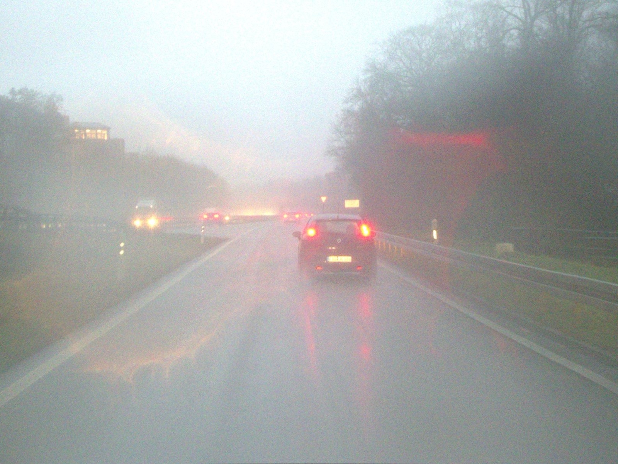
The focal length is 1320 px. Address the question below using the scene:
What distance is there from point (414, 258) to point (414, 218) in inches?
35.5

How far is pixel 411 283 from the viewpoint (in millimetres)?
27325

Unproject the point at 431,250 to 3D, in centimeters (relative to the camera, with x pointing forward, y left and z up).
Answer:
(2995, -277, -41)

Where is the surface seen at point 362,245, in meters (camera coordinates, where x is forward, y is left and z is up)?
(27.40, -1.12, -0.27)

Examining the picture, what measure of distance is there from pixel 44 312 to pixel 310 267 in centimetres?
878

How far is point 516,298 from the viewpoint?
20.8m

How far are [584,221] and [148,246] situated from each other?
18.7 m

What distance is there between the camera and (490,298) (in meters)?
22.9

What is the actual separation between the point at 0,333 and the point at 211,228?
1610 inches

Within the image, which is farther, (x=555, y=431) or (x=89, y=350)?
(x=89, y=350)

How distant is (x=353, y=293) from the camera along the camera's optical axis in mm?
27345

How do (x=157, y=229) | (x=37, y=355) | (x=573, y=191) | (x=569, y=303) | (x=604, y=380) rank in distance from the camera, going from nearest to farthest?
1. (x=604, y=380)
2. (x=37, y=355)
3. (x=569, y=303)
4. (x=157, y=229)
5. (x=573, y=191)

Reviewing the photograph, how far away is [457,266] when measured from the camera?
30.1 m

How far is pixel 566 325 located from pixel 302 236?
1116 cm

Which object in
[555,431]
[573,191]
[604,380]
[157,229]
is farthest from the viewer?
[573,191]

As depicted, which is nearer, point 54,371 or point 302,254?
point 54,371

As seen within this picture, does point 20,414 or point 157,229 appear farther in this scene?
point 157,229

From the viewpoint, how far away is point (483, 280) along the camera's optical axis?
26.0 meters

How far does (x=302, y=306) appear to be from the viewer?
27.4 meters

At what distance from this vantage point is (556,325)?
17.2 metres

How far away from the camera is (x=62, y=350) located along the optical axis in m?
14.6

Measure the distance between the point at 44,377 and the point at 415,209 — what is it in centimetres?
1891

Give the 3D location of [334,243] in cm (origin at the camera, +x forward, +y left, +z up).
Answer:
(2747, -54, -24)
